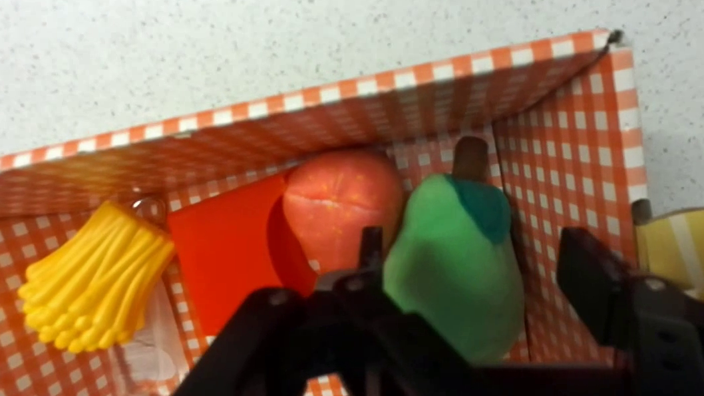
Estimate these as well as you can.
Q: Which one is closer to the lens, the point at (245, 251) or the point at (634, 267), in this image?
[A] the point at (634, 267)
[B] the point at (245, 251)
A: A
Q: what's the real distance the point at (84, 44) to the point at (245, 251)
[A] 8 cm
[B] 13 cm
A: B
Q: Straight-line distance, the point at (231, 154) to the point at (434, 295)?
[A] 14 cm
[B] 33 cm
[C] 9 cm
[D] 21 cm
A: C
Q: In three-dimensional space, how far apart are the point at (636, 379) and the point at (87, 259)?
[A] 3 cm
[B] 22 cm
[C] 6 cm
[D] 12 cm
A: B
